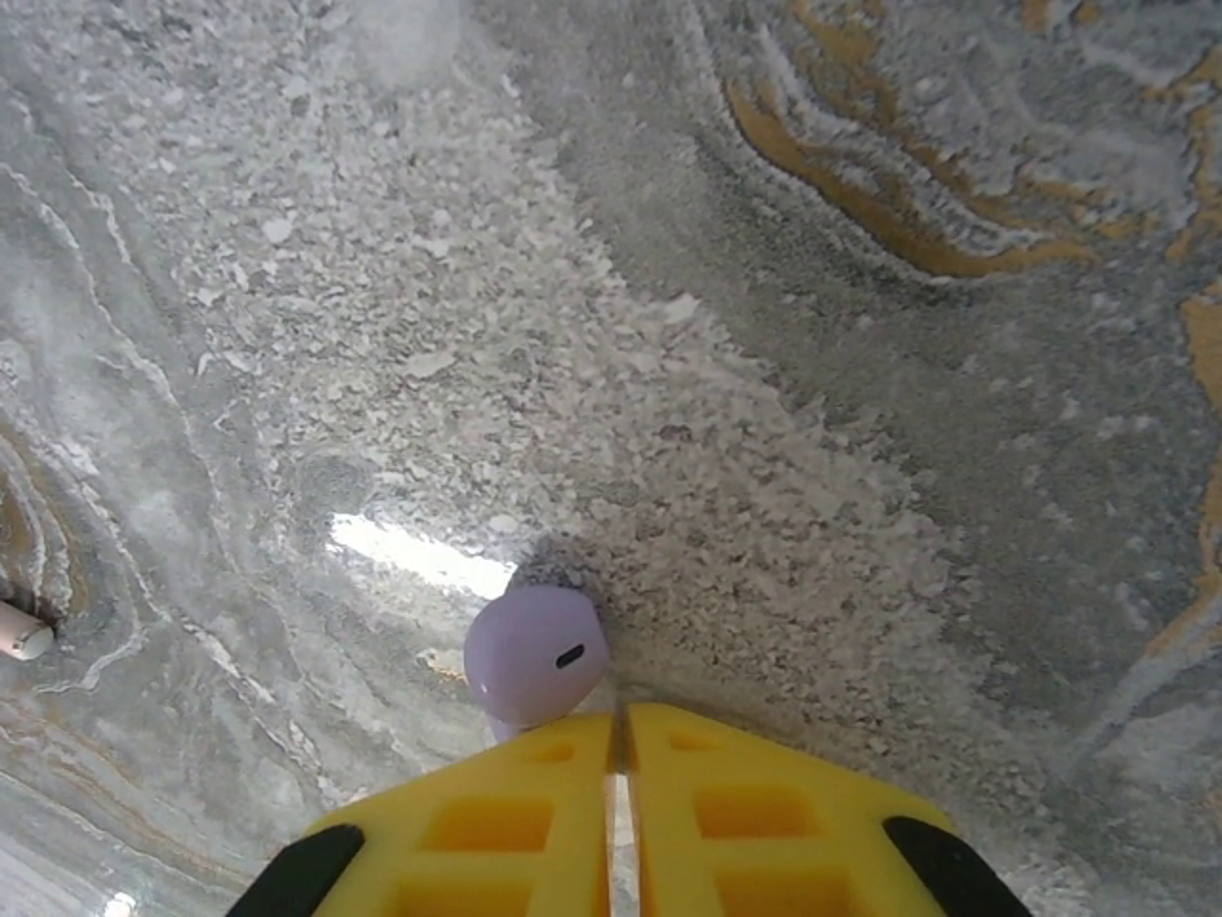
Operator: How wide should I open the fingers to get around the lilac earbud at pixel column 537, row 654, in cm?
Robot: approx. 1.6 cm
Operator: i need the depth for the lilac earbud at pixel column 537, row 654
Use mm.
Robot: approx. 82 mm
